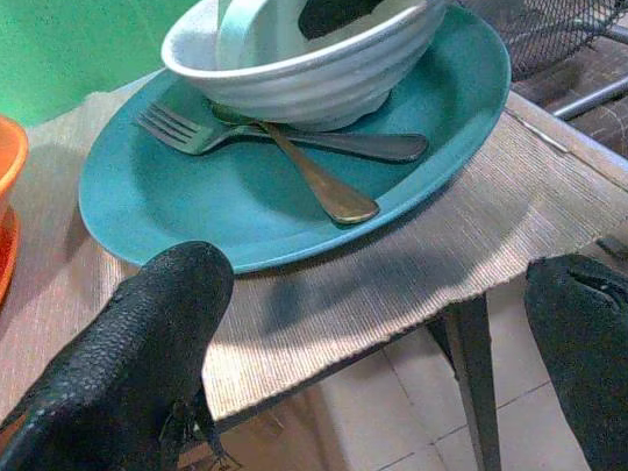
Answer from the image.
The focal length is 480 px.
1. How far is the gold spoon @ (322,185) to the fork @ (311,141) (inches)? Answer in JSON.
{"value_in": 2}
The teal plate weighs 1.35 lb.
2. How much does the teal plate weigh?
1.35 lb
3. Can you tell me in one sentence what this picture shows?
Two black gripper fingers reach toward a table where a teal plate holds a white bowl, a fork and another utensil with a gold-coloured handle.
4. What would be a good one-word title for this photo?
Tableware
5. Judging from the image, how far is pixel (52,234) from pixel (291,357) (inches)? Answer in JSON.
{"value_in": 7}
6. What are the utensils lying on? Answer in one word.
Plate
